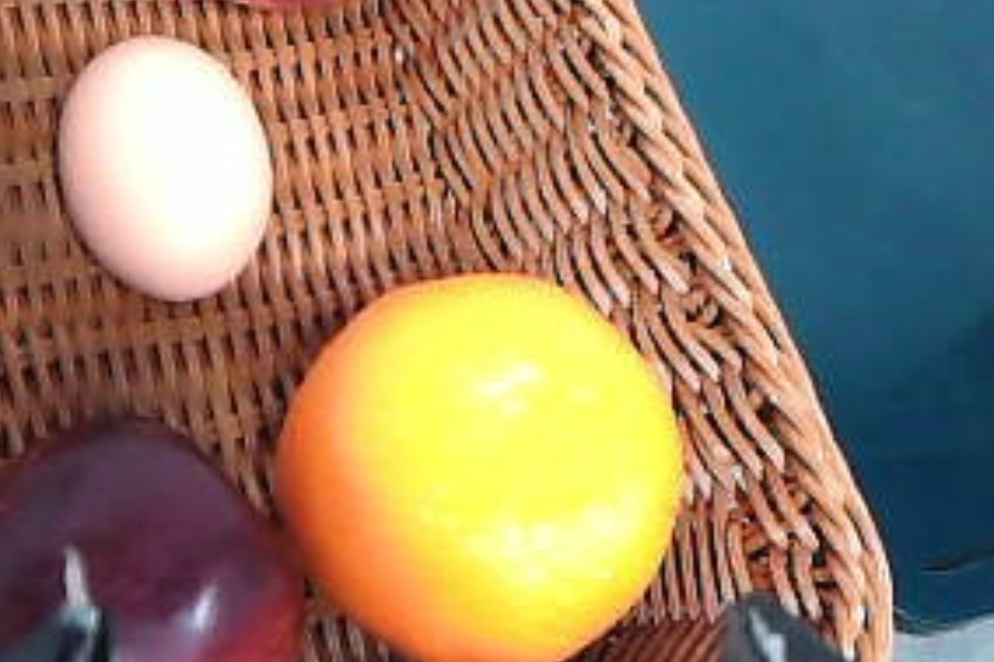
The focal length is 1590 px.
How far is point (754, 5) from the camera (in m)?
0.44
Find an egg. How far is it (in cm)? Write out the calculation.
Location: (159, 148)
Edges: (143, 41), (187, 300)
Size in the image = sqrt((187 - 143)^2 + (300 - 41)^2) = 263 px
Real size ≈ 5.5 cm
Depth = focal length * real size / size in the image = 1590 * 5.5 / 263 = 33.3 cm
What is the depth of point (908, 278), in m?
0.41
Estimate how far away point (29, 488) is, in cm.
26.5
